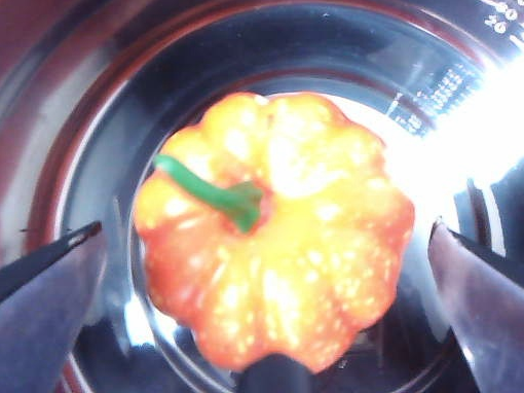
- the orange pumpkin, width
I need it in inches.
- 2.7 inches
